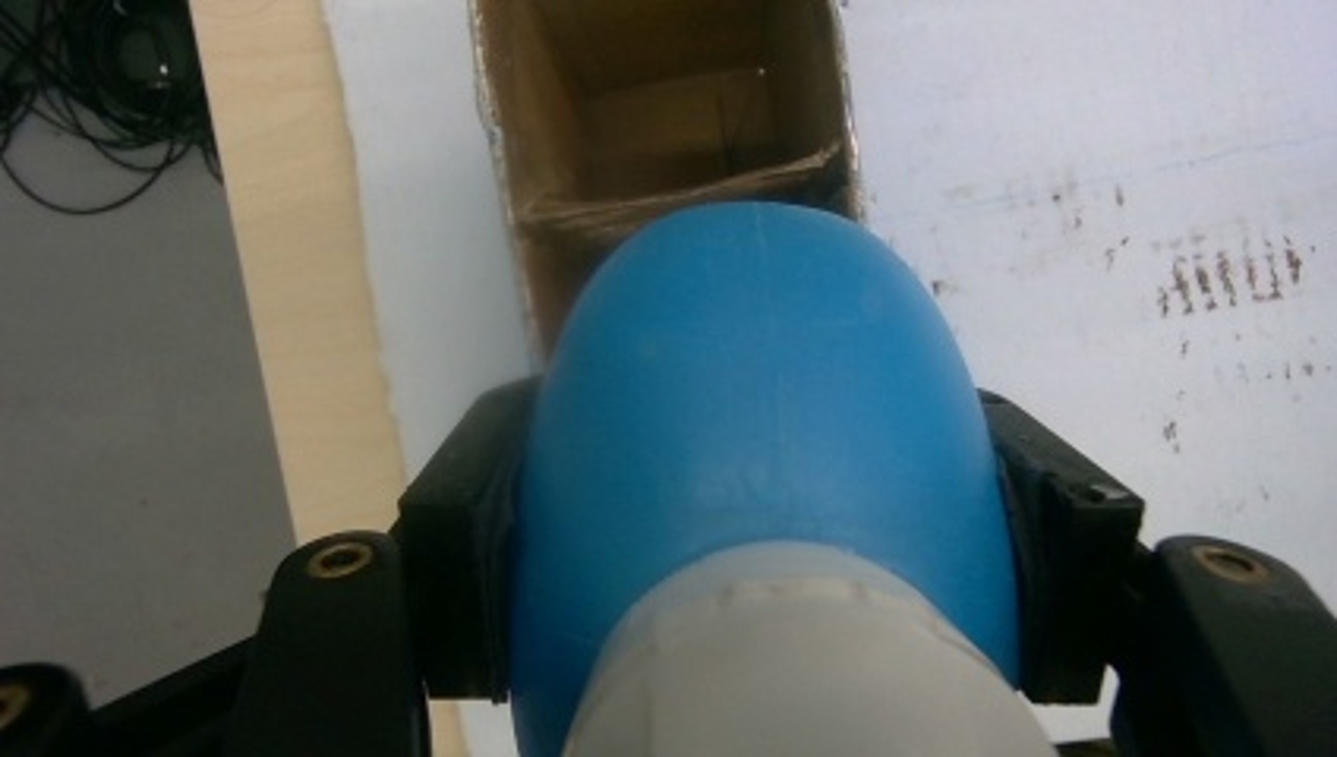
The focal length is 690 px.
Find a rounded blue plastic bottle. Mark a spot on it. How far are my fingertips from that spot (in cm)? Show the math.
Where the fingertips would meet: at (727, 424), depth ~ 11.4 cm
Rounded blue plastic bottle: at (758, 414), depth ~ 7.4 cm
Forward = object depth - fingertip depth = 7.4 - 11.4 = -4.0 cm
Right of the fingertips ~ 0.0 cm
Down from the fingertips ~ -0.4 cm
Total distance = sqrt(forward**2 + right**2 + down**2) = sqrt((-4.0)**2 + 0.0**2 + (-0.4)**2) = 4.0 cm
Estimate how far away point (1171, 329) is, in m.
0.36
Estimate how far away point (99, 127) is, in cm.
108.8
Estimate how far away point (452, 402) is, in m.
0.39
